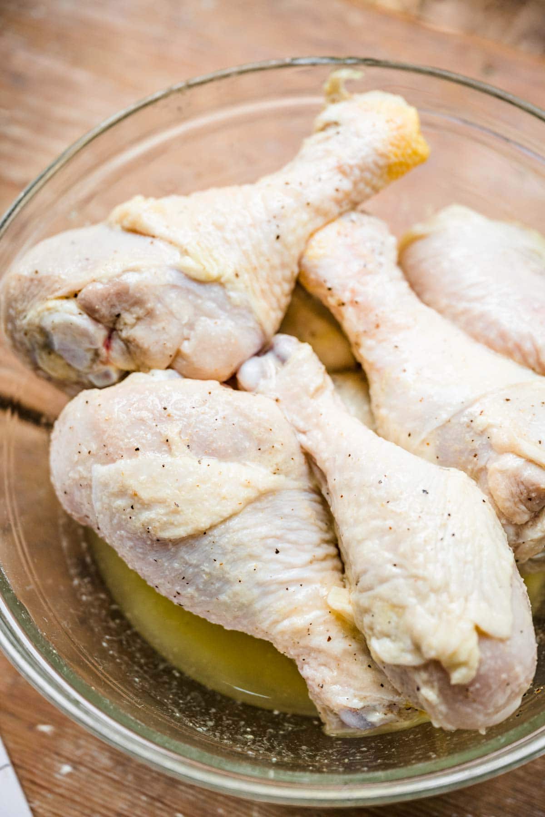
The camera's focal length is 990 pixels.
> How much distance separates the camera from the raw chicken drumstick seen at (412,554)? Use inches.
11
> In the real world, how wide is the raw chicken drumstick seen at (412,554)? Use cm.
5
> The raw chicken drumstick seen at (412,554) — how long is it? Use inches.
5
